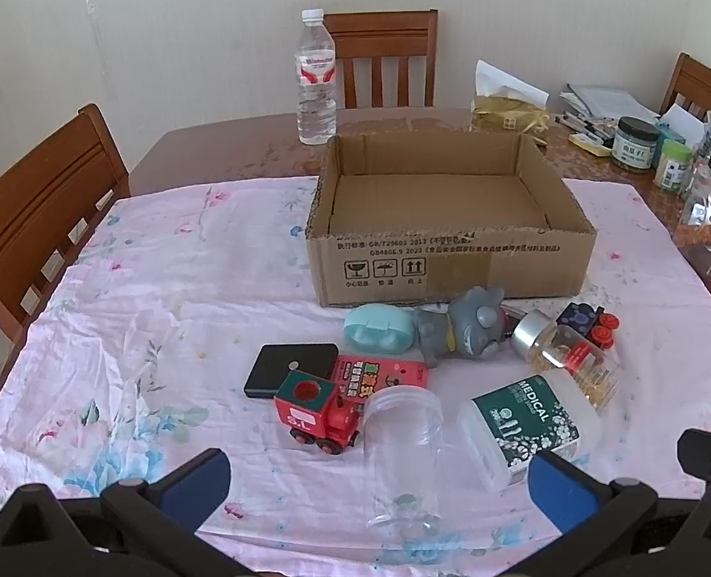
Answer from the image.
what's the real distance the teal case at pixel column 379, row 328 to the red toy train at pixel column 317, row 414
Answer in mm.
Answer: Best guess: 107 mm.
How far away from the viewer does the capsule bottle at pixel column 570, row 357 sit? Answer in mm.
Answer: 304 mm.
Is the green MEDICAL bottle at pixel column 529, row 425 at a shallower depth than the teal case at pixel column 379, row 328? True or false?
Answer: True.
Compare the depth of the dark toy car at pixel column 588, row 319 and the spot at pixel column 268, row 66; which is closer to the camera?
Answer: Looks like the dark toy car at pixel column 588, row 319.
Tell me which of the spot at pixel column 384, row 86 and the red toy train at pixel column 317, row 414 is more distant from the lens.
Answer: The spot at pixel column 384, row 86 is the farther one.
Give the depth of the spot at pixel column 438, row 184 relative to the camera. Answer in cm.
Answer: I'd say 56.2 cm.
